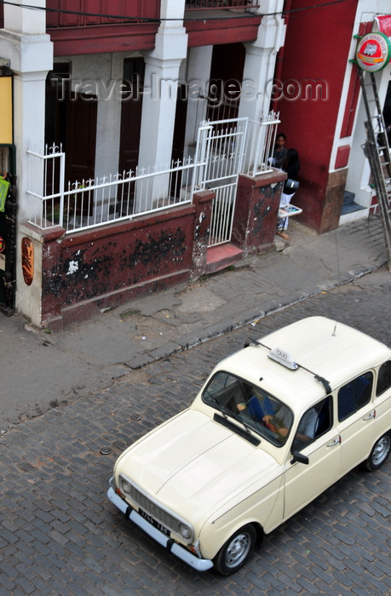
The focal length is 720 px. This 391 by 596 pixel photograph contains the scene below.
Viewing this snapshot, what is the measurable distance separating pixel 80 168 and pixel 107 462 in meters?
6.27

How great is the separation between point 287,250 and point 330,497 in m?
6.50

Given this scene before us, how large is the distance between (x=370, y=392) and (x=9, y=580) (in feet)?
13.2

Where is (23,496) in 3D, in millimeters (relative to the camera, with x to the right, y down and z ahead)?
(-1700, 1965, 7160)

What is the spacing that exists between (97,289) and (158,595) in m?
4.98

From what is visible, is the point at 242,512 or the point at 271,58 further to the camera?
the point at 271,58

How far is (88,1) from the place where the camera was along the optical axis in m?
9.66

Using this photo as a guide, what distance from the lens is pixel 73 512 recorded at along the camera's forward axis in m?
7.04

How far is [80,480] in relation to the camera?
746 centimetres

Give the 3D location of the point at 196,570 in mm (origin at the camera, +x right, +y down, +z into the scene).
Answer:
(8, 2472, 6562)

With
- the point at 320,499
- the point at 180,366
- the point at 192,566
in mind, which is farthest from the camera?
the point at 180,366

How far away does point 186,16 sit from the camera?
1142cm

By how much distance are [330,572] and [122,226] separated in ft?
18.0

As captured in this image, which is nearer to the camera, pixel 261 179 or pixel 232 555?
pixel 232 555

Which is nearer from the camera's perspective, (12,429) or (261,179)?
(12,429)

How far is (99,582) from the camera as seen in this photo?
20.7 feet

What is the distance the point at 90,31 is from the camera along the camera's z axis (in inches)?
387

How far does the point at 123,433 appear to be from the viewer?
8.24 meters

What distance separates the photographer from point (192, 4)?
12672 mm

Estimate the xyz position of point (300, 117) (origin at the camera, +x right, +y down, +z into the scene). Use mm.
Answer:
(2009, -3471, 13898)

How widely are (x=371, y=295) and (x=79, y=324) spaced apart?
5.12 metres

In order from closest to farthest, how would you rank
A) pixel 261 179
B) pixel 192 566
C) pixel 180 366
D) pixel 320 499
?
pixel 192 566 → pixel 320 499 → pixel 180 366 → pixel 261 179

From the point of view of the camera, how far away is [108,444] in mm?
8055
